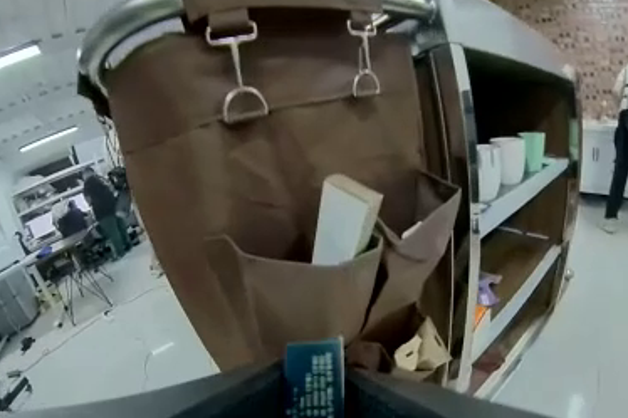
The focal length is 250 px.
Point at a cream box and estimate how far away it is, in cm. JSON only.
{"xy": [343, 220], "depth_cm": 13.9}
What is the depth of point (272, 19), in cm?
13.1
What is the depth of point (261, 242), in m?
0.192
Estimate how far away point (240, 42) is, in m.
0.127
